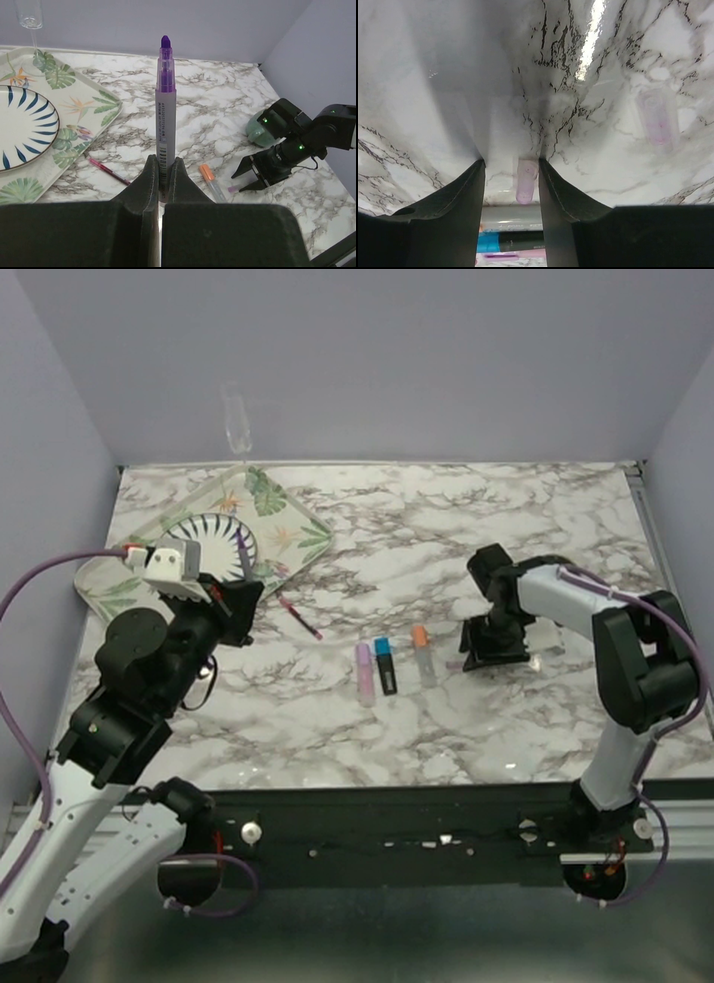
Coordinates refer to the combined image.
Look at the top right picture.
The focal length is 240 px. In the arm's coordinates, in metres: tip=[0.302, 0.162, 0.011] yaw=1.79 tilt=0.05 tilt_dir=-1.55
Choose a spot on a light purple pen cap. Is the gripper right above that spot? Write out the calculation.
Light purple pen cap: pixel (526, 181)
Going straight down, the gripper lands at: (511, 164)
Error right in the picture ≈ 0.009 m
Error up in the picture ≈ -0.023 m
Picture right, in the arm's axes = (cos(yaw), sin(yaw)) = (cos(1.79), sin(1.79)) = (-0.217, 0.976)
Picture up, in the arm's axes = (-sin(yaw), cos(yaw)) = (-0.976, -0.217)
Move = error right × picture right + error up × picture up = 0.009 × (-0.217, 0.976) + (-0.023) × (-0.976, -0.217) = (0.020, 0.014) m
Goal = tip + move = (0.302, 0.162) + (0.020, 0.014) = (0.322, 0.176) m
Distance to move = √(0.020² + 0.014²) = 0.024 m
Lined up (within 0.02 m)? 0.024 ≥ 0.02, so no
